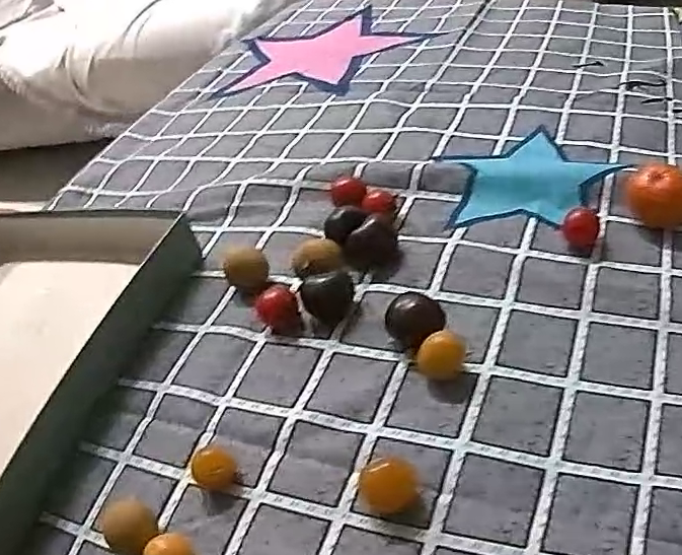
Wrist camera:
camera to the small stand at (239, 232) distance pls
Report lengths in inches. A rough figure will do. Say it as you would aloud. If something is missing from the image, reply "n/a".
n/a
Depth reading at the spot at pixel (278, 217)? Report lengths in inches. A rough figure will do. Say it as you would aloud.
Sixteen inches.
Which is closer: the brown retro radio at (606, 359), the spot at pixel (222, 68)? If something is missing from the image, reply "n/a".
n/a
